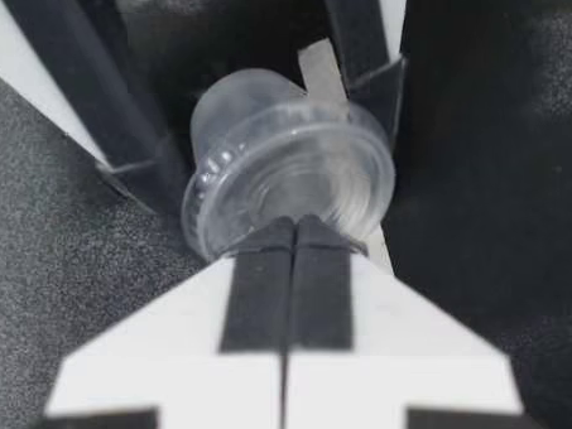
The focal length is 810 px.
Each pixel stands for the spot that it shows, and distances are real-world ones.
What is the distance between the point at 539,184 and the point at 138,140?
0.089 m

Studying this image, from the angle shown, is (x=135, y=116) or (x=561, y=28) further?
(x=561, y=28)

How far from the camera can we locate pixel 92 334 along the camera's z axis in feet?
0.660

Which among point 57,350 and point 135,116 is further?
point 57,350

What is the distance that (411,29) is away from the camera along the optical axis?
0.201 metres

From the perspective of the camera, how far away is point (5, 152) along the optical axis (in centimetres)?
22.6

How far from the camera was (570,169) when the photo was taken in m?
0.179

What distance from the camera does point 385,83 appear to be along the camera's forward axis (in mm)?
166

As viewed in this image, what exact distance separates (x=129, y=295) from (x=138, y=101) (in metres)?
0.065

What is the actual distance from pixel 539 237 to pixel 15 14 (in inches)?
4.55

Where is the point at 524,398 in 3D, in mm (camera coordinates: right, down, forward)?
(50, 39, 167)

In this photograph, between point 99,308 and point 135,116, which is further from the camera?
point 99,308

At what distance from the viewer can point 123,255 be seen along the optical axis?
205 mm

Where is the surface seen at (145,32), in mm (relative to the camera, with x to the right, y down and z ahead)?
(-39, -50, 224)

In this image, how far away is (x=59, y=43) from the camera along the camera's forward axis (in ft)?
0.447

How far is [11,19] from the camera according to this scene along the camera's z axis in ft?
0.430

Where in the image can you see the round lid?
[289, 184]

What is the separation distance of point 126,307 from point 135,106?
0.066 metres
